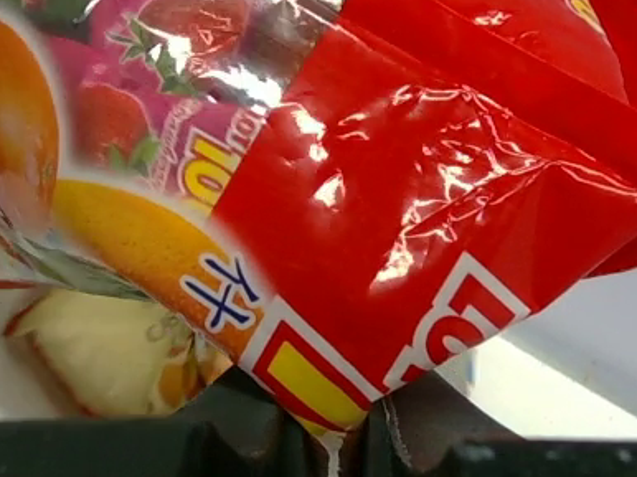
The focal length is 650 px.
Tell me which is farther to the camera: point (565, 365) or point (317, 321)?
point (565, 365)

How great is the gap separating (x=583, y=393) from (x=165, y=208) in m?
0.667

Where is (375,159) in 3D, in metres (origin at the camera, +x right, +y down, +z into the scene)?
(0.007, -0.010, 0.079)

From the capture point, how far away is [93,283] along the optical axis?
110 millimetres

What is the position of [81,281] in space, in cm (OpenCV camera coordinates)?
(-4.0, 0.7, 11.1)

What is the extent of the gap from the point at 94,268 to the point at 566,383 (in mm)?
648

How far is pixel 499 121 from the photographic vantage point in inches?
3.04

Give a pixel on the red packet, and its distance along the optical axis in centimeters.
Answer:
(429, 174), 7.8 centimeters

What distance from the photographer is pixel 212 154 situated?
8.1cm

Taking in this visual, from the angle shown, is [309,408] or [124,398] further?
[124,398]

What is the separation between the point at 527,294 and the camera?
0.079 metres

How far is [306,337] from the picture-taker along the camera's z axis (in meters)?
0.085

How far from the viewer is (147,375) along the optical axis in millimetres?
445

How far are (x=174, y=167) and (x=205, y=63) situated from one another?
1.4cm

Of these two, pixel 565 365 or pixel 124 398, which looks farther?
pixel 565 365

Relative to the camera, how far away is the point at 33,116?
0.296 ft

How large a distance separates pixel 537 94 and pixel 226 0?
0.039 metres

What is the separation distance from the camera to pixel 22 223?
10.5 centimetres
